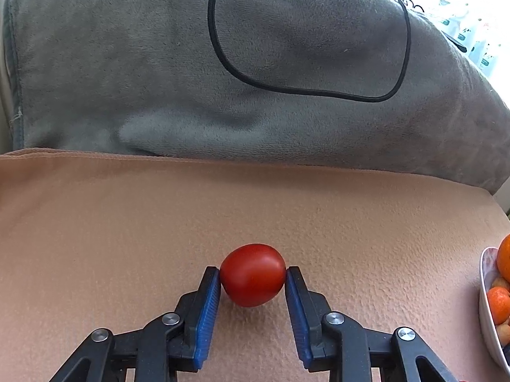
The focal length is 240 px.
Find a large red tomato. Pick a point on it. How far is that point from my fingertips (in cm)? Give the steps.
Where the fingertips would meet: at (252, 274), depth ≈ 13.1 cm
Large red tomato: at (253, 274), depth ≈ 10.8 cm
Ahead = object depth − fingertip depth = 10.8 − 13.1 = -2.3 cm
Right of the fingertips ≈ 0.0 cm
Down from the fingertips ≈ -0.6 cm
Straight-line distance = √(ahead² + right² + down²) = √((-2.3)² + 0.0² + (-0.6)²) = 2.4 cm
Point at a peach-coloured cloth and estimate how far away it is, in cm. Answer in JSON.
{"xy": [101, 245], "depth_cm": 13.3}
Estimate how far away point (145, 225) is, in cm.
15.1
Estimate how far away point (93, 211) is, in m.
0.147
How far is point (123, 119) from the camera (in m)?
0.168
